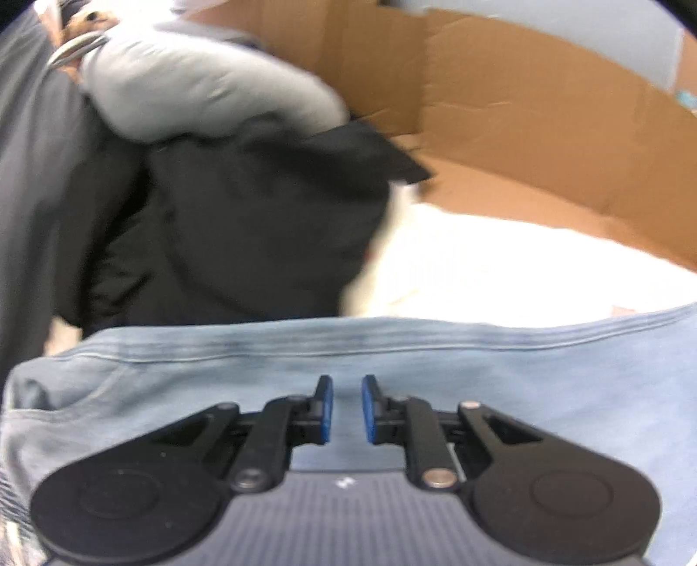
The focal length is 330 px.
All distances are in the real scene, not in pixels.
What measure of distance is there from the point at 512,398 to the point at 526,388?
1.4 cm

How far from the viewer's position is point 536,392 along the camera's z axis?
173 millimetres

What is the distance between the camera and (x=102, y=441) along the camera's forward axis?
0.151 metres

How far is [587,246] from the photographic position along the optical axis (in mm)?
263

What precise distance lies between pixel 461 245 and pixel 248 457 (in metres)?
0.235

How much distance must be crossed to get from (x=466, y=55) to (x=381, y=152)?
0.792 ft

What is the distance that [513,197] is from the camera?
0.351 meters

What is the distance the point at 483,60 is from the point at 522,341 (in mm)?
328

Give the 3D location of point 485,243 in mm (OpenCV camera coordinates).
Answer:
(126, -60, 264)

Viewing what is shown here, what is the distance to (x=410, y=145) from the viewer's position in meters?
0.404

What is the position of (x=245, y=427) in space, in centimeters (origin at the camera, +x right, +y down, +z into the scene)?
(-3.0, 3.5, 8.9)

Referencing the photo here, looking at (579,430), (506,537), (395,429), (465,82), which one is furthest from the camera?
(465,82)

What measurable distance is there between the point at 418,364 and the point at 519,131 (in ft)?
1.135

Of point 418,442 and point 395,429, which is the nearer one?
point 418,442

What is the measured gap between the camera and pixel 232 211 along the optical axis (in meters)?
0.171

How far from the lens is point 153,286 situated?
17.5 centimetres

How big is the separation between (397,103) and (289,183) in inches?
11.42

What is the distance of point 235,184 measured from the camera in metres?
0.171

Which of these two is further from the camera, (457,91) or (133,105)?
(457,91)

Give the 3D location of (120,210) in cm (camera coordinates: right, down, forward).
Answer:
(-16.5, -7.3, 18.6)

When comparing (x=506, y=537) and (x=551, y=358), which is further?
(x=551, y=358)

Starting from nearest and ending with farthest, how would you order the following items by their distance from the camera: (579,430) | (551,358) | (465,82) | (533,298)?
(579,430) → (551,358) → (533,298) → (465,82)

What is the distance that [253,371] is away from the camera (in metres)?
0.173
